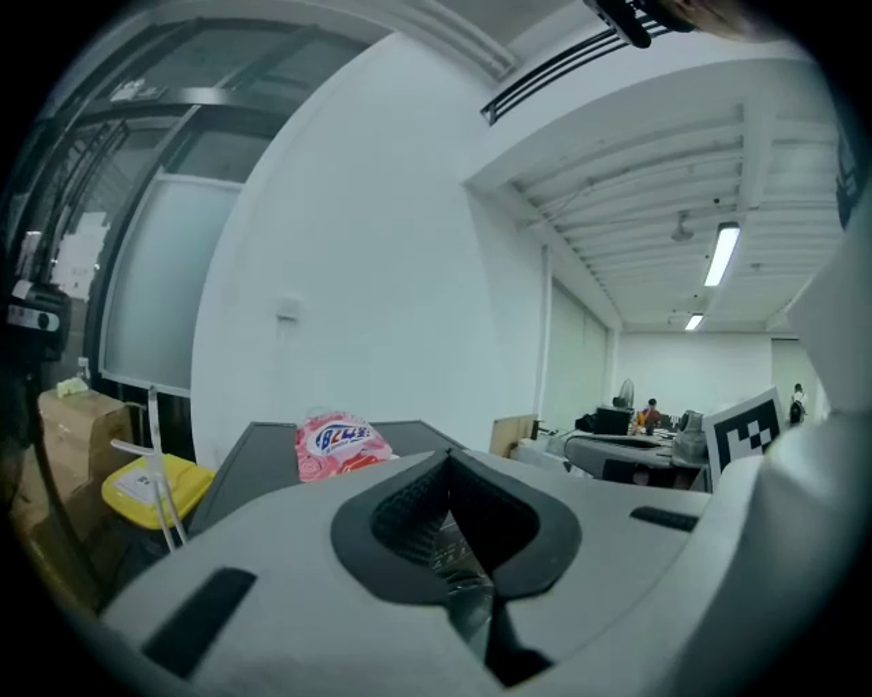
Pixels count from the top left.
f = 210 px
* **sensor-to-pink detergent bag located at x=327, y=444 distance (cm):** 39.8
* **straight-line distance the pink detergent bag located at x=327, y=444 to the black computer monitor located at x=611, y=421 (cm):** 266.4
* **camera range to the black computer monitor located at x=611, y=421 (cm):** 186.0
